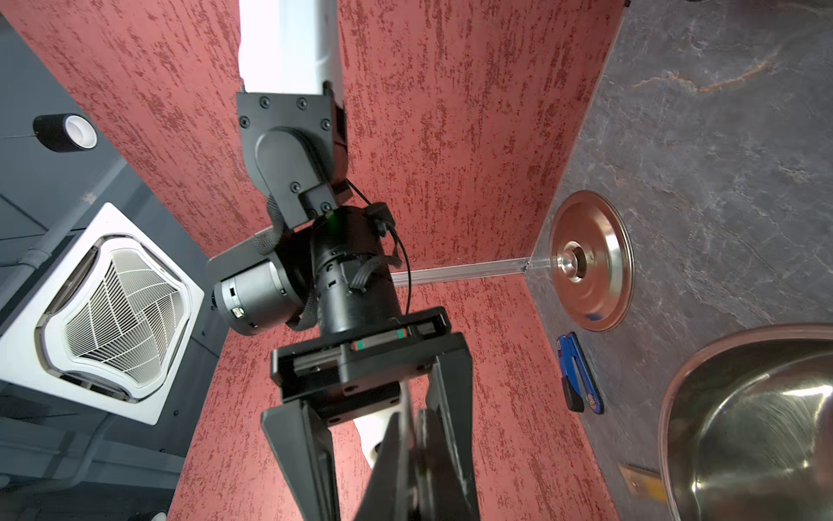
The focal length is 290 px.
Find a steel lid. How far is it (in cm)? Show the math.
Location: (591, 257)
Opposite edges: (592, 192), (592, 330)
Size in the image = 330 − 192 = 138 px
True size ≈ 25.7 cm
Depth = focal length × true size / size in the image = 290 × 25.7 / 138 = 54.0 cm
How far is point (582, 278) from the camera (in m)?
0.59
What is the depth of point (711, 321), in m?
0.36
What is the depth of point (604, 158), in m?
0.52
